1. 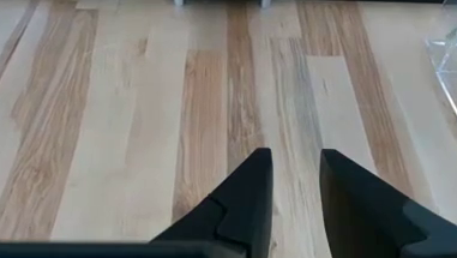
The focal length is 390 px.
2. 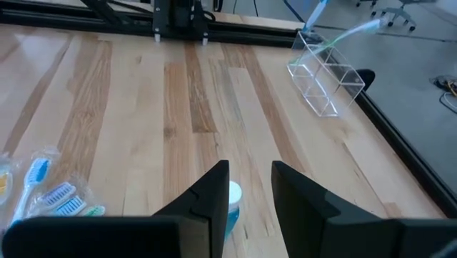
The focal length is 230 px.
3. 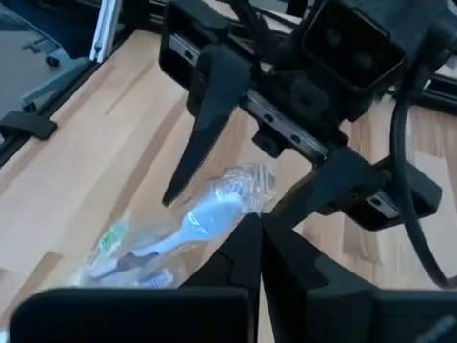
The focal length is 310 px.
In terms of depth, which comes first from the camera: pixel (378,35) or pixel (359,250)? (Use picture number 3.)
Pixel (378,35).
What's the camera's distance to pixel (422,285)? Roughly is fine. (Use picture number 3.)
297 mm.
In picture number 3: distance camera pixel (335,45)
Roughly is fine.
152 mm.
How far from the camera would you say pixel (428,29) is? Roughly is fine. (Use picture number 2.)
3750 mm.
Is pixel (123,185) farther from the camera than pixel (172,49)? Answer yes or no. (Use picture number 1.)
No.
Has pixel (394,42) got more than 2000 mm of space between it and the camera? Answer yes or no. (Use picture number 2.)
Yes.
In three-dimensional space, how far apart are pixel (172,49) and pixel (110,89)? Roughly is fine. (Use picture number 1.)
80 mm.
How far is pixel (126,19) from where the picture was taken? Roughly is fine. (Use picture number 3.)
503 mm.
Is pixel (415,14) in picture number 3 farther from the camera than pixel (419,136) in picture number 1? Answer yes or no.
No.
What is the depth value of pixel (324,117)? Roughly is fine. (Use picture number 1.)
374 mm.
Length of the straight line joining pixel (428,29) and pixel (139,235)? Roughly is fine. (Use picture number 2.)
5210 mm.
